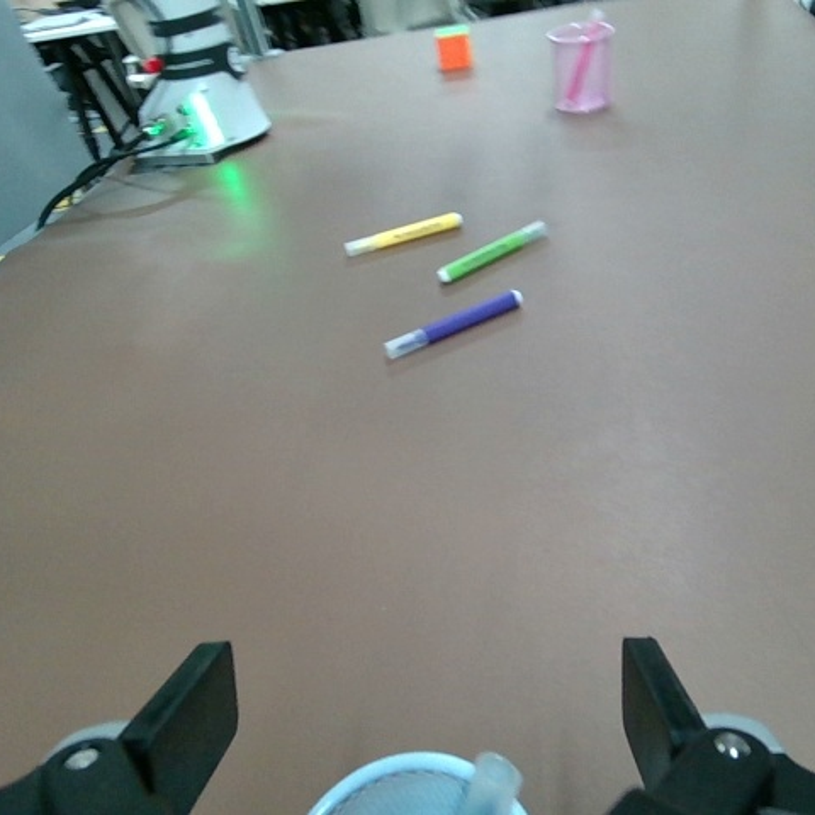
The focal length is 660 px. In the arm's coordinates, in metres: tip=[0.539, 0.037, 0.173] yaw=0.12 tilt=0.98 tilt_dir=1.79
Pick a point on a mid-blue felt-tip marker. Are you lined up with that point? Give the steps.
Mid-blue felt-tip marker: pixel (493, 780)
Where the gripper would land, going straight down: (475, 778)
Offset right in the picture ≈ 0.006 m
Offset up in the picture ≈ -0.002 m
Picture right, in the arm's axes = (cos(yaw), sin(yaw)) = (cos(0.12), sin(0.12)) = (0.993, 0.120)
Picture up, in the arm's axes = (-sin(yaw), cos(yaw)) = (-0.120, 0.993)
Move = offset right * picture right + offset up * picture up = 0.006 * (0.993, 0.120) + (-0.002) * (-0.120, 0.993) = (0.006, -0.001) m
Target = tip + move = (0.539, 0.037) + (0.006, -0.001) = (0.545, 0.036) m
Length of the move = sqrt(0.006^2 + (-0.001)^2) = 0.006 m
Lined up (within 0.02 m)? 0.006 < 0.02, so yes
